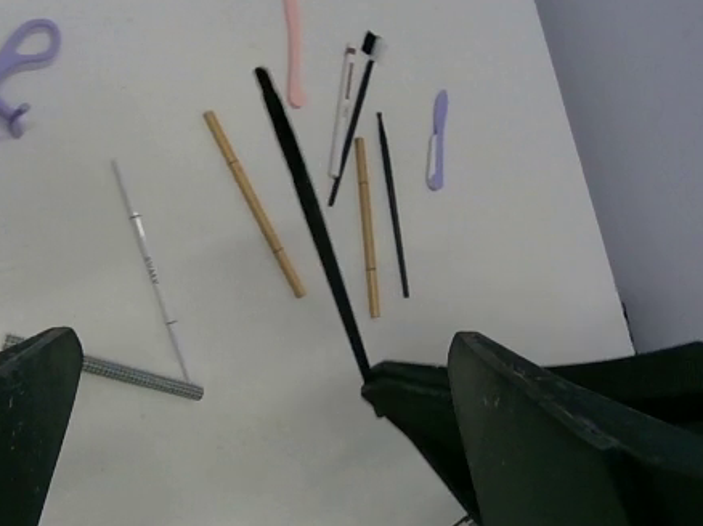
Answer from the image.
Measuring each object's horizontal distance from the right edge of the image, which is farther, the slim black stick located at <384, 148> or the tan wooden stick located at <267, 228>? The tan wooden stick
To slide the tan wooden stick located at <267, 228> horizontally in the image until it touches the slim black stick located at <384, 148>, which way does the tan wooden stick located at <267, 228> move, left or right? Right
